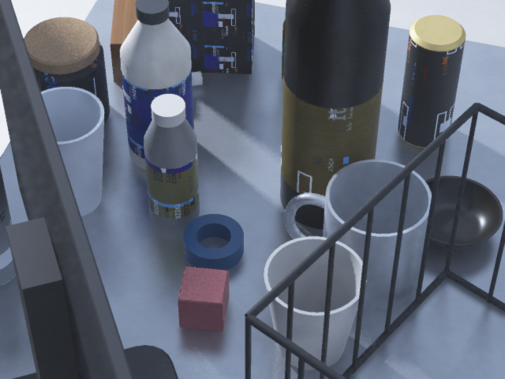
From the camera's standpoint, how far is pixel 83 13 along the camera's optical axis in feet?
9.304

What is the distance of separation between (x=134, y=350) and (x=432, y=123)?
0.379 m

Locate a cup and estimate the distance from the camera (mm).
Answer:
(315, 297), 1076 mm

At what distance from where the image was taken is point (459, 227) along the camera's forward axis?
3.818 feet

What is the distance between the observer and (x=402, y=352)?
1.068 m

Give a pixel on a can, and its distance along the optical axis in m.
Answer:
[430, 78], 1.173 m

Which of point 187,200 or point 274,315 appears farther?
point 187,200

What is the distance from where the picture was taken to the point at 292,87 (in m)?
1.065

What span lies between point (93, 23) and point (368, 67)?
1.482ft

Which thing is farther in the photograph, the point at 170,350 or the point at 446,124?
the point at 446,124

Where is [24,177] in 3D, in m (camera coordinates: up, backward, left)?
(0.009, -0.946, 0.175)

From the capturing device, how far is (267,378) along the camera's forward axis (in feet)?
3.441

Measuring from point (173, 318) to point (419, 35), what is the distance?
350 mm

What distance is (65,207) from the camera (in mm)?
643

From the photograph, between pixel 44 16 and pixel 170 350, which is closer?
pixel 170 350

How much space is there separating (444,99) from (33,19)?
1790 millimetres

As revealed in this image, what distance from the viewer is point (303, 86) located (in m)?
1.050

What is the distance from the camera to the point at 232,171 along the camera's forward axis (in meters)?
1.220

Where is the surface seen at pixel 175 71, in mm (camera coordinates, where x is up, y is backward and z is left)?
(109, -1133, 71)
